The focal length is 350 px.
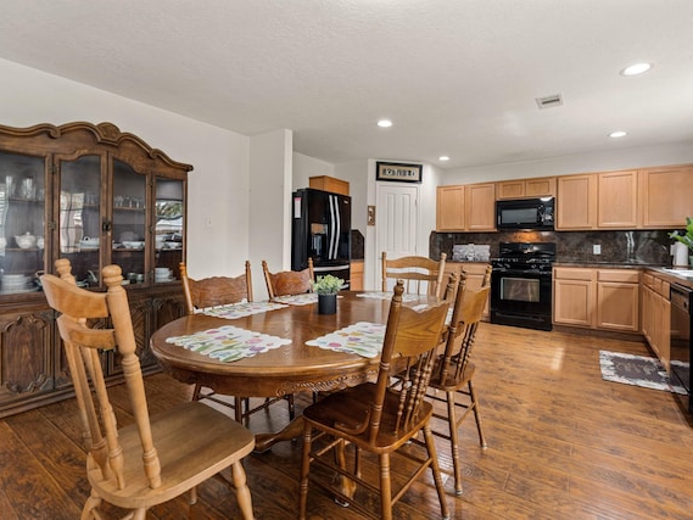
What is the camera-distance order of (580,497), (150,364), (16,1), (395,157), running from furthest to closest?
(395,157) > (150,364) > (16,1) > (580,497)

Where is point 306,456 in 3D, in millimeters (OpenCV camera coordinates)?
(-164, 802, 1425)

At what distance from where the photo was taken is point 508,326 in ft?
16.1

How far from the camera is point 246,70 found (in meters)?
2.61

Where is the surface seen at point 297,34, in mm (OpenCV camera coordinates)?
(-304, -1408, 2175)

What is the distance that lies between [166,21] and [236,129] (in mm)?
1930

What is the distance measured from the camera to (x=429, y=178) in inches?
220

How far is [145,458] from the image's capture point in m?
0.93

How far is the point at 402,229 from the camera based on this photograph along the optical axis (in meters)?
5.43

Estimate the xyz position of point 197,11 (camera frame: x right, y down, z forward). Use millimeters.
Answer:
(-836, -1400, 1963)

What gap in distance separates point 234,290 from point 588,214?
15.5 ft

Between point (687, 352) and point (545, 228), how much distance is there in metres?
2.89

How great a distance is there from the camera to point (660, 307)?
316 centimetres

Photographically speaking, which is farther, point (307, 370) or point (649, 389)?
point (649, 389)

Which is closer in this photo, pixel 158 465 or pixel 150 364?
pixel 158 465

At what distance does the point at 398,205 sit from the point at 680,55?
11.3 feet

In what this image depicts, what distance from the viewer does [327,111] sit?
3413 mm

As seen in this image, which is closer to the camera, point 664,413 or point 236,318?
point 236,318

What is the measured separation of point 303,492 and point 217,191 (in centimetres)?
332

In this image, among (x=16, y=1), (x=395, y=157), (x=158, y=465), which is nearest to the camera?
(x=158, y=465)

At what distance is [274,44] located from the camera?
228 centimetres

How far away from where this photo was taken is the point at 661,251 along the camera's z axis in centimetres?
450

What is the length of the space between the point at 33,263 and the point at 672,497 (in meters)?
4.03
